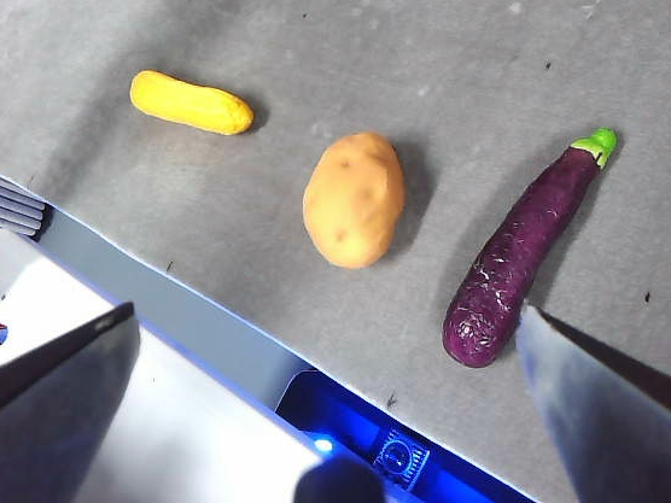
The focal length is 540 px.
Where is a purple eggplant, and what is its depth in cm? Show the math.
Pixel: (483, 313)
Endpoints: (458, 360), (580, 139)
Span in the image = sqrt((580 - 458)^2 + (360 - 139)^2) = 252 px
True span ≈ 15.1 cm
Depth = focal length * true span / span in the image = 540 * 15.1 / 252 = 32.4 cm
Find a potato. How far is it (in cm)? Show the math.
Pixel: (354, 192)
Endpoints: (331, 263), (377, 134)
Span in the image = sqrt((377 - 331)^2 + (263 - 134)^2) = 137 px
True span ≈ 9.2 cm
Depth = focal length * true span / span in the image = 540 * 9.2 / 137 = 36.3 cm
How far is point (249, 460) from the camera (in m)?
0.38
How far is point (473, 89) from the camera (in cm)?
39.2
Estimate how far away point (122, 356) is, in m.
0.12
